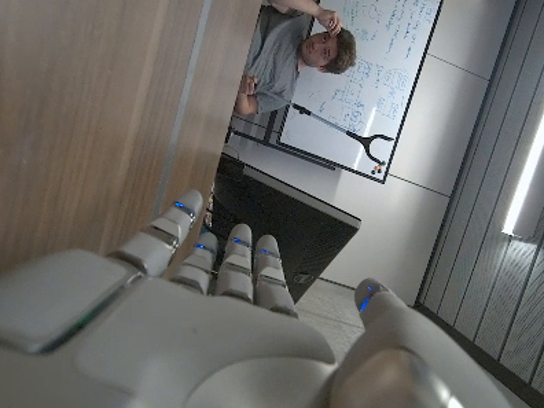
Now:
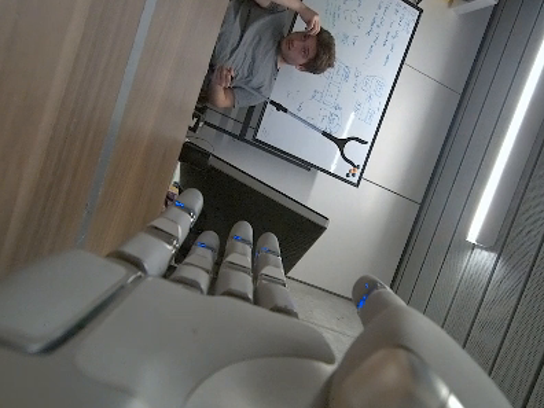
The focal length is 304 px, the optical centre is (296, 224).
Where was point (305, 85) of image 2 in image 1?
[326, 85]
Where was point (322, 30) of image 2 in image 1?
[342, 31]
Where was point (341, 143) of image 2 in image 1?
[366, 141]
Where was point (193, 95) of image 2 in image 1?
[228, 110]
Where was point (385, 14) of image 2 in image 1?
[404, 5]
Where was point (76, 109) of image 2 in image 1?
[145, 141]
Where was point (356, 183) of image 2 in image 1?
[382, 180]
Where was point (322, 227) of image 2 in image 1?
[352, 226]
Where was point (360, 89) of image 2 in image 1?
[382, 85]
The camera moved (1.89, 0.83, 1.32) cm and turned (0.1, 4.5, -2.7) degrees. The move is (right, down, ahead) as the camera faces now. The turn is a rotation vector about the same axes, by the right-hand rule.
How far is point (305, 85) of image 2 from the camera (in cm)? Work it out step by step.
In image 1: (326, 85)
Lens distortion: small, but non-square pixels can throw off triangulation
Depth ≈ 204.6 cm
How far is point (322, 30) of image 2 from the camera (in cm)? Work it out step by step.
In image 1: (342, 31)
Lens distortion: small, but non-square pixels can throw off triangulation
Depth ≈ 157.1 cm
